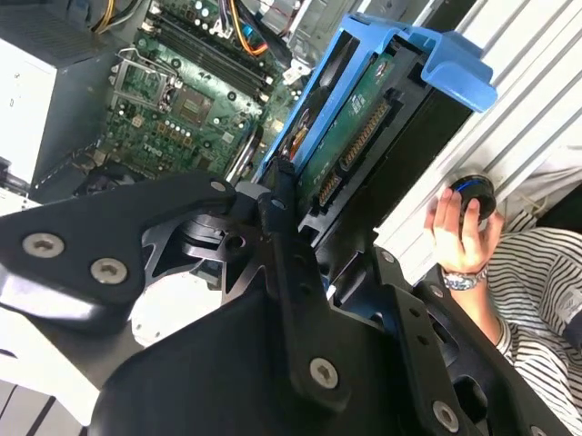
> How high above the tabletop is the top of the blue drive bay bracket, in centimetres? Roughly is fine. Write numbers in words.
Thirty-seven centimetres
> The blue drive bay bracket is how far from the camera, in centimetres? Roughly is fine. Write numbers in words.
Ten centimetres
